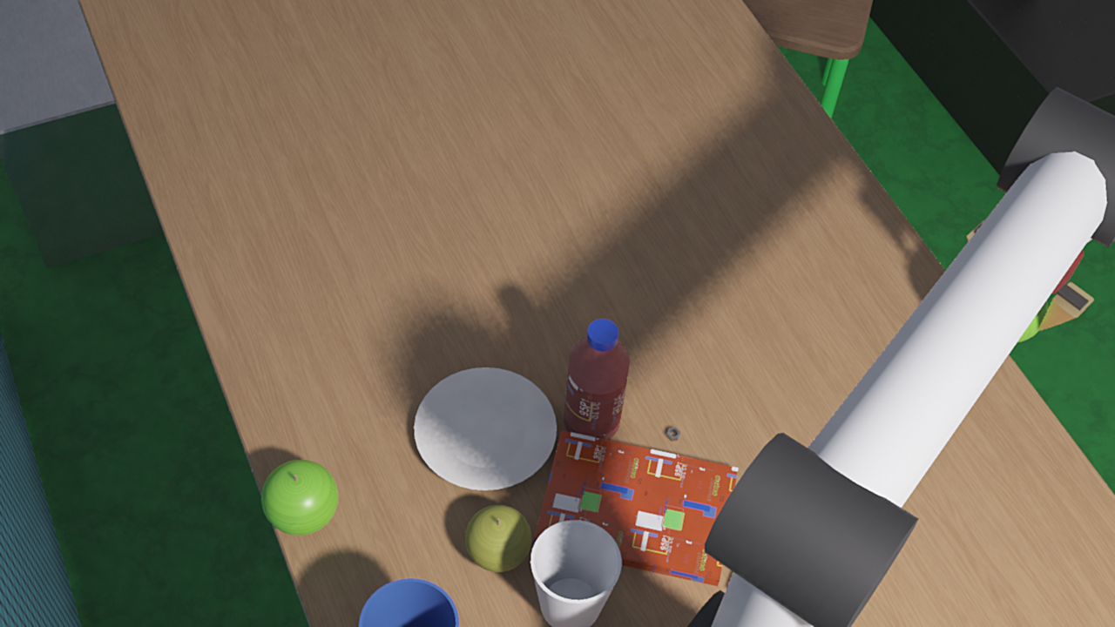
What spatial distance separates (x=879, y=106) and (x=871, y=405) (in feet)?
6.988

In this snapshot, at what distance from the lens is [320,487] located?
4.451 feet

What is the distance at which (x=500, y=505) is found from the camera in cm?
136.9

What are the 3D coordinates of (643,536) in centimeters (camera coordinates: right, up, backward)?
(8.6, -22.4, -139.4)

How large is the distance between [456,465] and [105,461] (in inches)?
47.87

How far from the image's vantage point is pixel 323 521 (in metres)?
1.365

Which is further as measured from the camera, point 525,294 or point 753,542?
point 525,294

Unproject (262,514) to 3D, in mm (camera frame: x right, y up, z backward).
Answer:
(-508, -346, -2392)

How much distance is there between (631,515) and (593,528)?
10.8cm

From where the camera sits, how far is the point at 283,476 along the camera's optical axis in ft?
4.449

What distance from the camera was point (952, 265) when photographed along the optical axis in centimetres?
113.3

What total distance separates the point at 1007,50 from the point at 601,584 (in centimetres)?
183.4

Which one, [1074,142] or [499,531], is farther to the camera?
[499,531]

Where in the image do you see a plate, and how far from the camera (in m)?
(485,428), 1.471 m

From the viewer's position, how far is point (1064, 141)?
3.950ft

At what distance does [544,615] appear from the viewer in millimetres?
1342

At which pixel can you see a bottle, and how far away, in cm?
(597, 382), 137.6 cm

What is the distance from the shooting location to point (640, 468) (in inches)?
56.65

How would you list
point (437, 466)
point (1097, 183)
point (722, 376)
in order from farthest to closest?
point (722, 376), point (437, 466), point (1097, 183)
